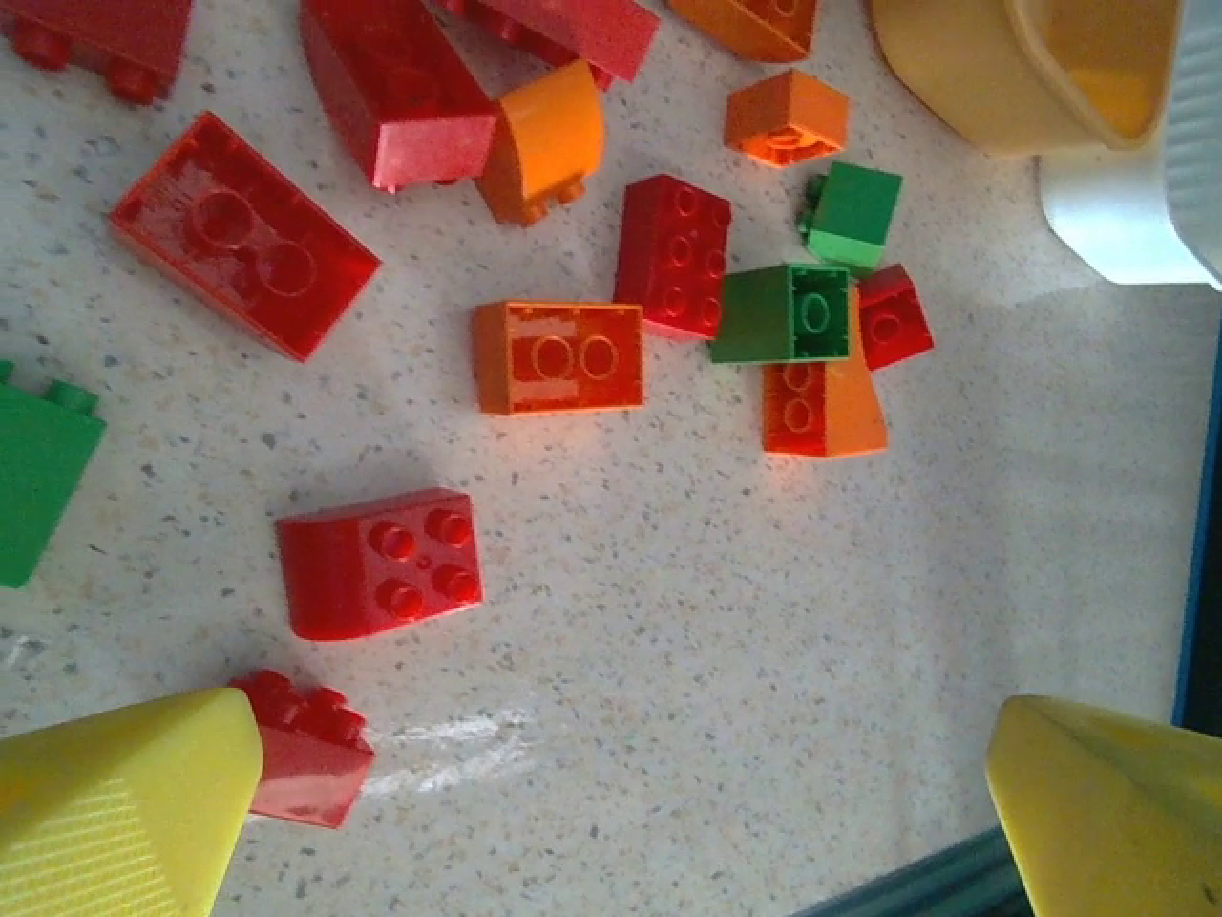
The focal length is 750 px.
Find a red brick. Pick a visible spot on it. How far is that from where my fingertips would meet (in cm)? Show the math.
Where the fingertips would meet: pixel (621, 730), depth ≈ 9.3 cm
Red brick: pixel (308, 751), depth ≈ 17.4 cm
Forward = object depth - fingertip depth = 17.4 - 9.3 = 8.1 cm
Right of the fingertips ≈ -7.3 cm
Down from the fingertips ≈ 3.5 cm
Straight-line distance = sqrt(forward^2 + right^2 + down^2) = sqrt(8.1^2 + (-7.3)^2 + 3.5^2) = 11.5 cm
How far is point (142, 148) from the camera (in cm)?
17.0
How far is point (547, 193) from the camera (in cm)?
21.4
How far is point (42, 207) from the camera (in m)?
0.160
